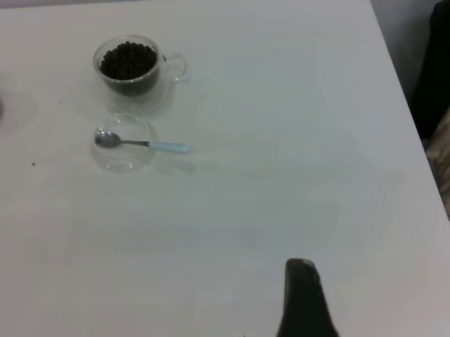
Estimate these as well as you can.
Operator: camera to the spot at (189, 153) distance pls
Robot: Its depth is about 56.2 centimeters.
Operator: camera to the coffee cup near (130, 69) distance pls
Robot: Its depth is about 56.3 centimeters.
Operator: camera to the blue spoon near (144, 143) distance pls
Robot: Its depth is about 57.0 centimeters.
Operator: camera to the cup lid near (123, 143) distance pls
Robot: Its depth is about 57.2 centimeters.
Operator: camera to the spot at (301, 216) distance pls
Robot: Its depth is about 51.0 centimeters.
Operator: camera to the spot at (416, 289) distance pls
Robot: Its depth is about 46.1 centimeters.
